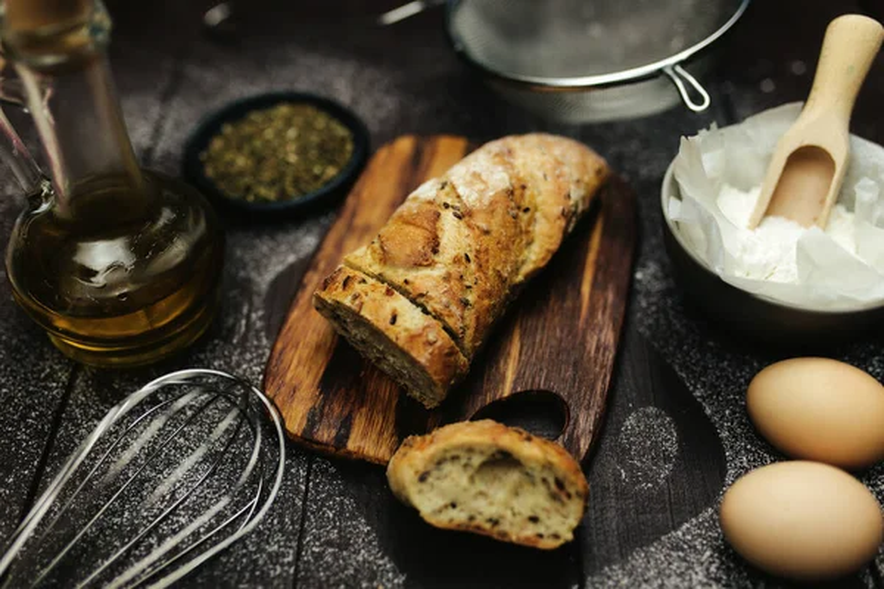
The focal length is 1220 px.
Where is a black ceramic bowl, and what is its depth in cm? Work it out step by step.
Pixel: (279, 205)
Opposite edges: (184, 158), (367, 150)
Size in pixels = √((367 − 184)² + (158 − 150)²) = 183 px
Real size ≈ 8.4 cm
Depth = focal length × real size / size in pixels = 1220 × 8.4 / 183 = 56.0 cm
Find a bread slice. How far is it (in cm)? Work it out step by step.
Pixel: (491, 483)
Opposite edges: (391, 461), (585, 504)
Size in pixels = √((585 − 391)² + (504 − 461)²) = 199 px
Real size ≈ 7.0 cm
Depth = focal length × real size / size in pixels = 1220 × 7.0 / 199 = 42.9 cm
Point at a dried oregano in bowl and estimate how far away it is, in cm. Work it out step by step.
Pixel: (276, 152)
Opposite edges: (183, 162), (367, 142)
Size in pixels = √((367 − 183)² + (162 − 142)²) = 185 px
Real size ≈ 8.6 cm
Depth = focal length × real size / size in pixels = 1220 × 8.6 / 185 = 56.7 cm
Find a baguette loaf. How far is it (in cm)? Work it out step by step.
Pixel: (476, 240)
Opposite edges: (364, 352), (579, 143)
Size in pixels = √((579 − 364)² + (352 − 143)²) = 300 px
Real size ≈ 11.8 cm
Depth = focal length × real size / size in pixels = 1220 × 11.8 / 300 = 48.0 cm
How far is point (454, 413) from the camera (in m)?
0.471
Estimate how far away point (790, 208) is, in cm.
49.0
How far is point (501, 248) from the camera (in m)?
0.478
